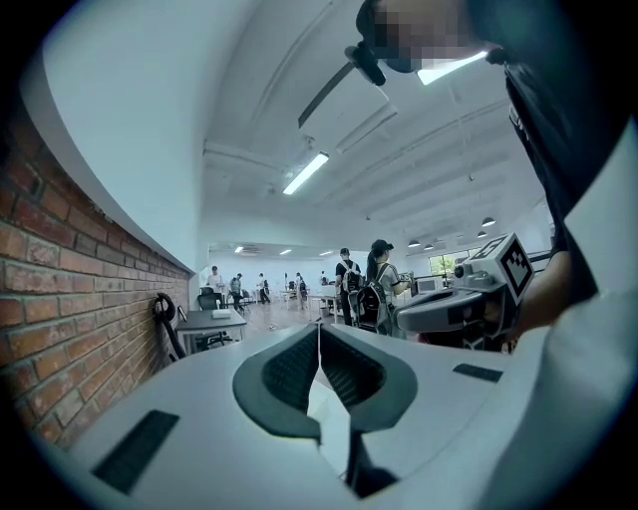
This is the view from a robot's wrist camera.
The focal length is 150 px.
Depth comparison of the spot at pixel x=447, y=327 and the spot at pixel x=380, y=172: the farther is the spot at pixel x=380, y=172.
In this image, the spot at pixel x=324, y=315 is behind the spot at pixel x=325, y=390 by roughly 4.04 m.
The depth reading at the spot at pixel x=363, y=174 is 3.06 m.
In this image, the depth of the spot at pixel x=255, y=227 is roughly 3.28 m.
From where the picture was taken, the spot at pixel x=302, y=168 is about 2.12 m away.
